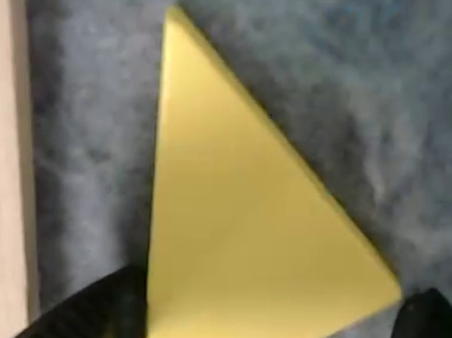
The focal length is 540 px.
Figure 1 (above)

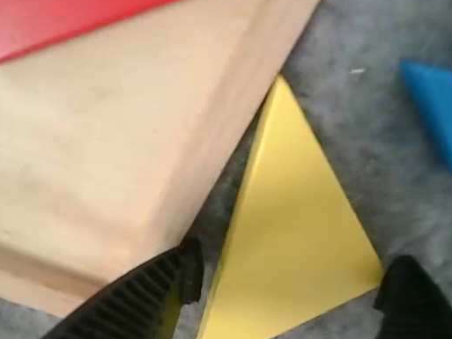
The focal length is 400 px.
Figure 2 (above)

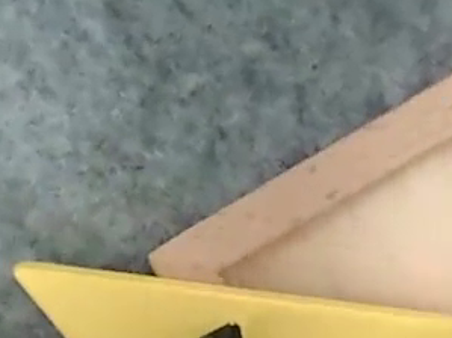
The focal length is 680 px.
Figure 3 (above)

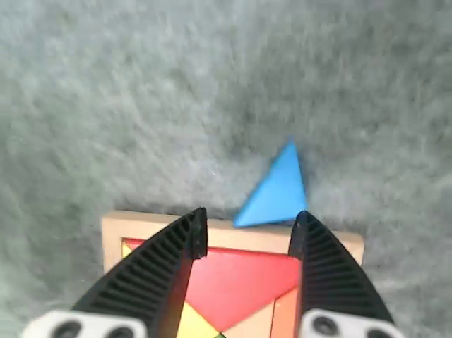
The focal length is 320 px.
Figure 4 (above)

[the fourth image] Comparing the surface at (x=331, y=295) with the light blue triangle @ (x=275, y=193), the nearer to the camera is the surface at (x=331, y=295).
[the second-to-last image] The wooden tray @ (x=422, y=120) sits 127 mm from the camera.
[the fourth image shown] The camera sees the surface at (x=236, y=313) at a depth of 158 mm.
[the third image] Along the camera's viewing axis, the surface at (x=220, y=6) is 135 mm out.
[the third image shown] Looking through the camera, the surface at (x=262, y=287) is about 136 mm away.
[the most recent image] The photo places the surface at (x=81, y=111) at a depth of 147 mm.
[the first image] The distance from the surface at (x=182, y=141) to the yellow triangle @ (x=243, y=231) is 22 mm.
